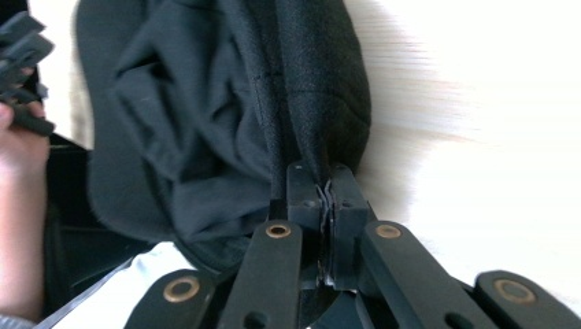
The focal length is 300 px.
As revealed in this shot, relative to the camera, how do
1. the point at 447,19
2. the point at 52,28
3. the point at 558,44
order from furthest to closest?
the point at 52,28 → the point at 447,19 → the point at 558,44

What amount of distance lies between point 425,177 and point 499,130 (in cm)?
4.0

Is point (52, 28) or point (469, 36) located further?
point (52, 28)

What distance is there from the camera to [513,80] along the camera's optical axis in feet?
0.42

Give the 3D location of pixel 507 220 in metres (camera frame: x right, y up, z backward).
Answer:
(0.101, -0.026, -0.138)

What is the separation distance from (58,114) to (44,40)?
8.67 inches

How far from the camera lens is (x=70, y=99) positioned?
1.518ft

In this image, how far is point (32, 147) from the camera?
36.9 centimetres

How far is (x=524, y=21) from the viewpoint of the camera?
121 millimetres

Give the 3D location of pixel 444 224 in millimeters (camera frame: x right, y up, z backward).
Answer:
(81, -32, -156)

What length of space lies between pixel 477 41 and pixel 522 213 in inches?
3.14

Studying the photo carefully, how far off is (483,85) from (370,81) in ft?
0.18

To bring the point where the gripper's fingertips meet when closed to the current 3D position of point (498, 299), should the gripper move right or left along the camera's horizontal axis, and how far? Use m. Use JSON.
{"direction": "right", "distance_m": 0.029}

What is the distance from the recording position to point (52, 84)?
495 mm

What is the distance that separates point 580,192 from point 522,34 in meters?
0.07

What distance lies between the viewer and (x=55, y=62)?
469mm

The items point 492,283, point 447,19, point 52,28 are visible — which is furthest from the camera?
point 52,28

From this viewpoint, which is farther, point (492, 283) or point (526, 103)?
point (526, 103)

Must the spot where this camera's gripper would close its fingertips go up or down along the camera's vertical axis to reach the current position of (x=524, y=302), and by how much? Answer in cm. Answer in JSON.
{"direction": "down", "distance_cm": 1.8}

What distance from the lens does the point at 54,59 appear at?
0.47 m

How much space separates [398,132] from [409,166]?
0.02 m

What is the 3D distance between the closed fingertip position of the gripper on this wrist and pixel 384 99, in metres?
0.08

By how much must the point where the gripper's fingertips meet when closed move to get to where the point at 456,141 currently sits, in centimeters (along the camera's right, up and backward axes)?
(7.3, 1.7, -3.3)

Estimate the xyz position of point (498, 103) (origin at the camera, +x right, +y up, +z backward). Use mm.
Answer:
(93, 27, -132)

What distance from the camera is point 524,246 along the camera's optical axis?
136 mm

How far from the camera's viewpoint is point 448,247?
157mm

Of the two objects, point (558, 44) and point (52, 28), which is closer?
point (558, 44)
